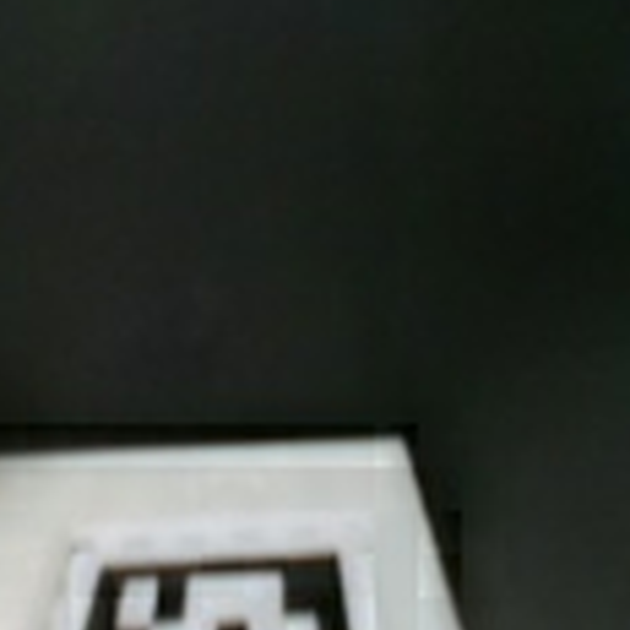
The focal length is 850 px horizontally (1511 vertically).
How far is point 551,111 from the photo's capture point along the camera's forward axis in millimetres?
87

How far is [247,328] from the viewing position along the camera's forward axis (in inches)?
3.43

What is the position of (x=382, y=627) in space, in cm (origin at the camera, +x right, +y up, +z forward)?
(0.5, -1.4, 6.6)

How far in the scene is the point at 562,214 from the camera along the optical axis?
89 mm

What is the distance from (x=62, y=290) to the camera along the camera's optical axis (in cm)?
8.5

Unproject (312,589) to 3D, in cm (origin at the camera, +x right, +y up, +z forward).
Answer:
(0.0, -1.3, 7.0)

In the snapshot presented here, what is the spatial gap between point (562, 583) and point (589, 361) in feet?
0.047

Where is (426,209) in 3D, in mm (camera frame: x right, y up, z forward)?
(11, 6, 87)

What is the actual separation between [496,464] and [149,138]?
0.041 metres

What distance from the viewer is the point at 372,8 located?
0.084 m

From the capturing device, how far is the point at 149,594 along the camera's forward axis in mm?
69

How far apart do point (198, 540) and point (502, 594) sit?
0.037 m

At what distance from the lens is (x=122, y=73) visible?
83 mm

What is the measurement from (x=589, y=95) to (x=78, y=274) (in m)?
0.052

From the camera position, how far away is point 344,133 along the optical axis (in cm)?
8.5

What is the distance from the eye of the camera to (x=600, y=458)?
9.3 centimetres

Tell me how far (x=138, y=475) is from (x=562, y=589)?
0.153 ft
